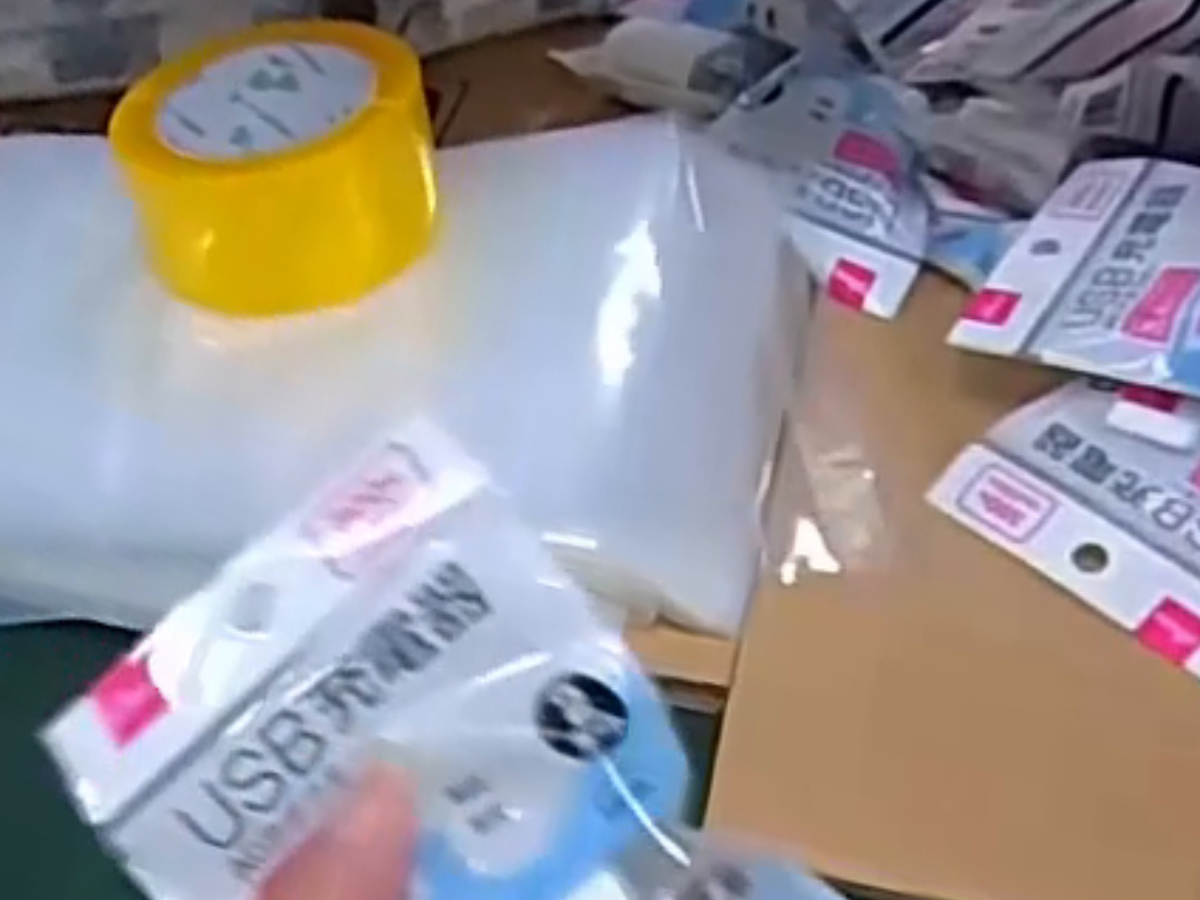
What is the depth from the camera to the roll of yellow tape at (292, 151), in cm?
55.5
